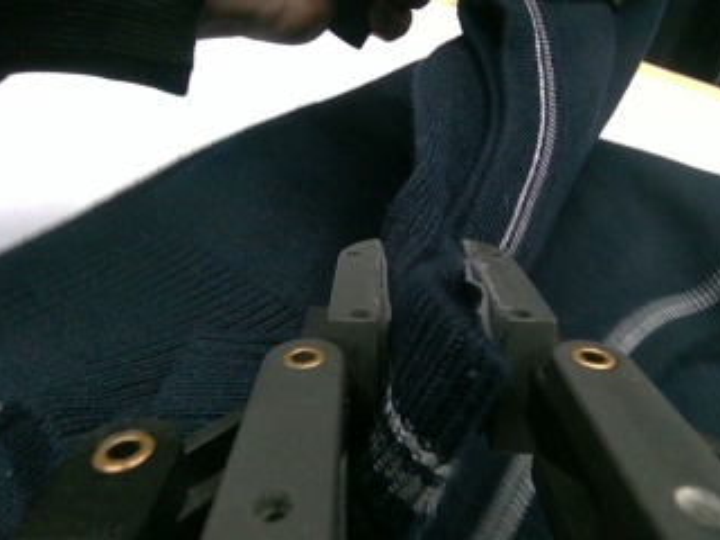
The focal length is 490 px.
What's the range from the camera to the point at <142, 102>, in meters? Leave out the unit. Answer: 0.319
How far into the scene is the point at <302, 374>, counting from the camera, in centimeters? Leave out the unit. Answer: 6.8
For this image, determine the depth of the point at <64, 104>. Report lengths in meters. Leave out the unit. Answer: 0.312
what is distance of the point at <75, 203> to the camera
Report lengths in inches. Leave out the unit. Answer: 9.7
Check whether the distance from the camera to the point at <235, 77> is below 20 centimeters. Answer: no
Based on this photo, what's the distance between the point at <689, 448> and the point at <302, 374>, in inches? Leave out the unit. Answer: 1.9
